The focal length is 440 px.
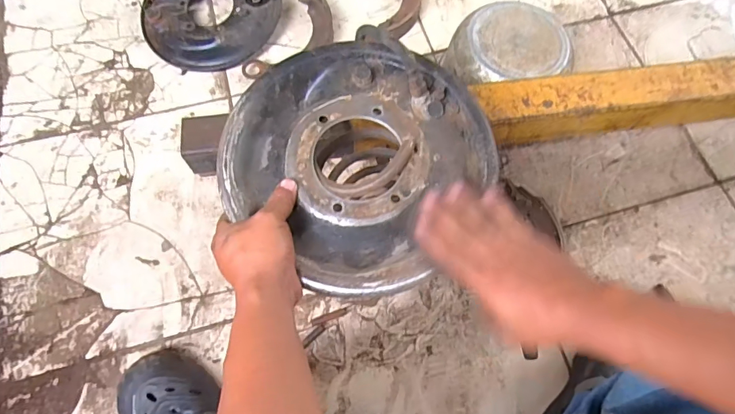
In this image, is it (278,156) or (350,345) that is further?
(350,345)

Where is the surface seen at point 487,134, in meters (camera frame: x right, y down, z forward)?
(0.122, -0.073, 0.444)

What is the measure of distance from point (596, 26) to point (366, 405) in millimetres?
848

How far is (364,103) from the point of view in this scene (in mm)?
462

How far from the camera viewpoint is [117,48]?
0.829 m

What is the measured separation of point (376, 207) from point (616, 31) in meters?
0.777

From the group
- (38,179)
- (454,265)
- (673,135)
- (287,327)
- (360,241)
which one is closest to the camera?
(287,327)

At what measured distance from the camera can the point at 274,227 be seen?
37.2 centimetres

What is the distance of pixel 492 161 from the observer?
0.433 m

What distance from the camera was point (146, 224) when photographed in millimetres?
713

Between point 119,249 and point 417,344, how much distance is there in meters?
0.494

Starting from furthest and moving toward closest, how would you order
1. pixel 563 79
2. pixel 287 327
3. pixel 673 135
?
pixel 673 135 > pixel 563 79 > pixel 287 327

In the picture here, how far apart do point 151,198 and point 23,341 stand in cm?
27.4

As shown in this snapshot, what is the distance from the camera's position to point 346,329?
67.0cm

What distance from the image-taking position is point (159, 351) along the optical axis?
2.059ft

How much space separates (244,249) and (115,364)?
433mm

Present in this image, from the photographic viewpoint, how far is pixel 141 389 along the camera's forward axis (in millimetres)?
577

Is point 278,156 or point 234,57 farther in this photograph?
point 234,57

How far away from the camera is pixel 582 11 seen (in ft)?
2.986

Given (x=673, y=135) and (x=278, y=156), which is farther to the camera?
(x=673, y=135)

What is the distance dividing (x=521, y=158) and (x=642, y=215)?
0.226 metres

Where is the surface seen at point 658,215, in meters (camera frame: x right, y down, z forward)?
(0.503, 0.015, 0.760)

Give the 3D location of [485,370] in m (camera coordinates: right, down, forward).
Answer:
(0.176, 0.242, 0.655)
